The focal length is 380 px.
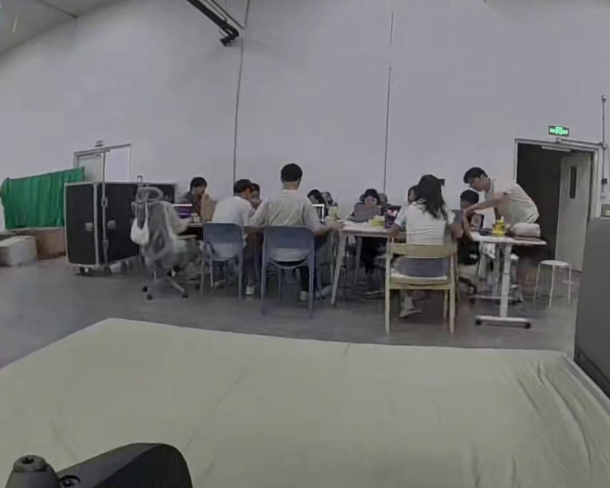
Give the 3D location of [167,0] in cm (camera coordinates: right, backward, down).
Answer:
(-300.5, -653.0, -473.2)

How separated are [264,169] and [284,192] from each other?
3.002 meters

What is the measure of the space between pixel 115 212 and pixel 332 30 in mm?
4345

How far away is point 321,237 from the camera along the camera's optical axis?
350.6 centimetres

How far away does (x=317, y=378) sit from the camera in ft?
3.597

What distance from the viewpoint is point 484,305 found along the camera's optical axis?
3569 millimetres

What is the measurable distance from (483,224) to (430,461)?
3.388m

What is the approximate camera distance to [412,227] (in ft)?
9.145

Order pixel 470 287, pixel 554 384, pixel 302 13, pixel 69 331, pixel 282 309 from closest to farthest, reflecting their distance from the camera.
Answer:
pixel 554 384
pixel 69 331
pixel 282 309
pixel 470 287
pixel 302 13

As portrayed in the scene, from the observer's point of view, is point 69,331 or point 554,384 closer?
point 554,384

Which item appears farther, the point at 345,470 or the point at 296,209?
the point at 296,209

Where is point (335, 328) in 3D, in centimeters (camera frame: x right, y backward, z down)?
(23.0, -301.3, 67.2)

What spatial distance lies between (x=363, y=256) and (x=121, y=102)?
5811 mm

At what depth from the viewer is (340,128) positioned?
233.44 inches

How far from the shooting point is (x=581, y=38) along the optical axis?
15.235 ft

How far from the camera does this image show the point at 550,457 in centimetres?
60.1

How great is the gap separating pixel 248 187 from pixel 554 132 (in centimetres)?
469.0

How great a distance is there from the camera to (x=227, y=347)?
136.6 centimetres

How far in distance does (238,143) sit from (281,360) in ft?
18.549

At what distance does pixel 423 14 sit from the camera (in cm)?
537.2

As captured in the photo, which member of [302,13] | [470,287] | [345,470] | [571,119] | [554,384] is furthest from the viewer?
[302,13]

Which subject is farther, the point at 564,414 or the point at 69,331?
the point at 69,331

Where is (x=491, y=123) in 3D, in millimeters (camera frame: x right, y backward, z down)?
(2786, -5284, -1932)
